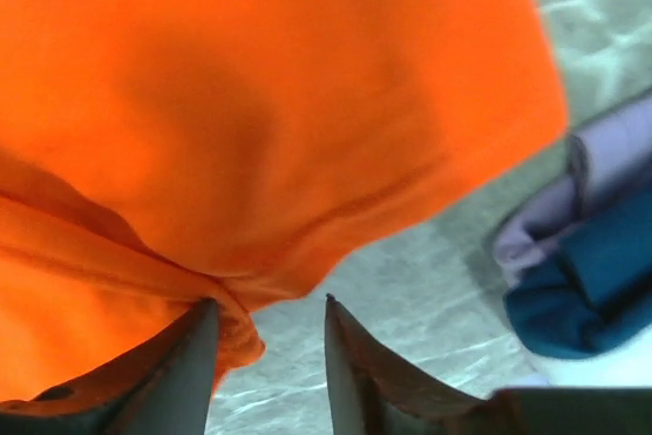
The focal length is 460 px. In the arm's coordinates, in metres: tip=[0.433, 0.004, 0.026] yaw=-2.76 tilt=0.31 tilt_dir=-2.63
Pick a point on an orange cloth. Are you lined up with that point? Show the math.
Orange cloth: at (134, 145)
Going straight down, the gripper lands at: (266, 299)
Gap right in the picture ~ -0.027 m
Gap up in the picture ~ 0.061 m
Picture right, in the arm's axes = (cos(yaw), sin(yaw)) = (cos(-2.76), sin(-2.76)) = (-0.928, -0.372)
Picture up, in the arm's axes = (-sin(yaw), cos(yaw)) = (0.372, -0.928)
Move = gap right * picture right + gap up * picture up = -0.027 * (-0.928, -0.372) + 0.061 * (0.372, -0.928) = (0.048, -0.047) m
Goal = tip + move = (0.433, 0.004) + (0.048, -0.047) = (0.481, -0.043) m
Distance to move = sqrt(0.048**2 + (-0.047)**2) = 0.067 m
Lined up (within 0.02 m)? 0.067 >= 0.02, so no
